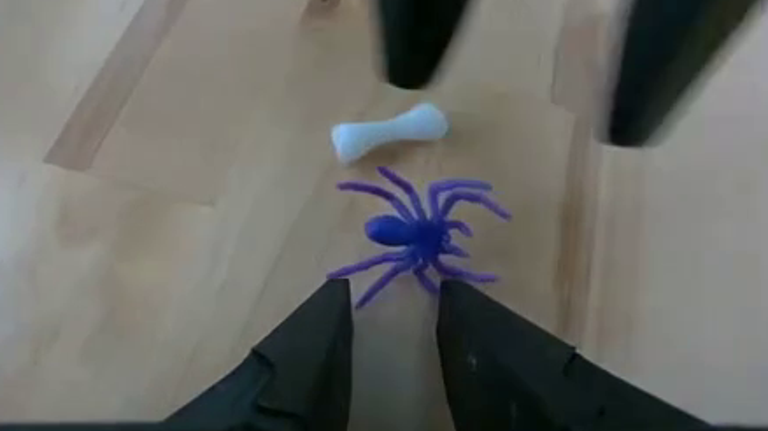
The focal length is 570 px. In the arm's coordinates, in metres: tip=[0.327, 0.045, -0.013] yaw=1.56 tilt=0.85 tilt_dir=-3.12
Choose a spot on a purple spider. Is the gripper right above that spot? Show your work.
Purple spider: pixel (414, 233)
Spot straight below the gripper: (397, 305)
Offset right in the picture ≈ 0.004 m
Offset up in the picture ≈ 0.013 m
Picture right, in the arm's axes = (cos(yaw), sin(yaw)) = (cos(1.56), sin(1.56)) = (0.011, 1.000)
Picture up, in the arm's axes = (-sin(yaw), cos(yaw)) = (-1.000, 0.011)
Move = offset right * picture right + offset up * picture up = 0.004 * (0.011, 1.000) + 0.013 * (-1.000, 0.011) = (-0.013, 0.004) m
Goal = tip + move = (0.327, 0.045) + (-0.013, 0.004) = (0.314, 0.049) m
Distance to move = sqrt((-0.013)^2 + 0.004^2) = 0.014 m
Lined up (within 0.02 m)? 0.014 < 0.02, so yes
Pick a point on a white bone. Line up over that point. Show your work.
White bone: pixel (388, 134)
Spot straight below the gripper: (397, 305)
Offset right in the picture ≈ 0.000 m
Offset up in the picture ≈ 0.037 m
Picture right, in the arm's axes = (cos(yaw), sin(yaw)) = (cos(1.56), sin(1.56)) = (0.011, 1.000)
Picture up, in the arm's axes = (-sin(yaw), cos(yaw)) = (-1.000, 0.011)
Move = offset right * picture right + offset up * picture up = 0.000 * (0.011, 1.000) + 0.037 * (-1.000, 0.011) = (-0.037, 0.000) m
Goal = tip + move = (0.327, 0.045) + (-0.037, 0.000) = (0.290, 0.045) m
Distance to move = sqrt((-0.037)^2 + 0.000^2) = 0.037 m
Already lined up (within 0.02 m)? 0.037 >= 0.02, so no
